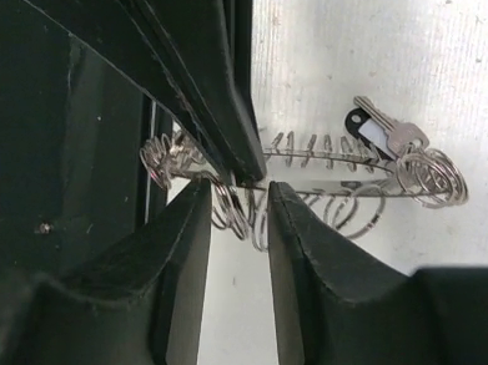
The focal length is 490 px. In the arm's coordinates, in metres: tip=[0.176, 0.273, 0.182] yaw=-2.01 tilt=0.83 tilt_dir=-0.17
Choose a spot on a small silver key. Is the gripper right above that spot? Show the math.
Small silver key: pixel (402, 133)
Where the gripper would land: (246, 188)
Error right in the image ≈ 0.052 m
Error up in the image ≈ 0.006 m
Image right, in the arm's axes = (cos(yaw), sin(yaw)) = (cos(-2.01), sin(-2.01)) = (-0.425, -0.905)
Image up, in the arm's axes = (-sin(yaw), cos(yaw)) = (0.905, -0.425)
Move = error right * image right + error up * image up = 0.052 * (-0.425, -0.905) + 0.006 * (0.905, -0.425) = (-0.017, -0.050) m
Goal = tip + move = (0.176, 0.273) + (-0.017, -0.050) = (0.159, 0.223) m
Distance to move = sqrt((-0.017)^2 + (-0.050)^2) = 0.053 m
Lined up (within 0.02 m)? 0.053 >= 0.02, so no
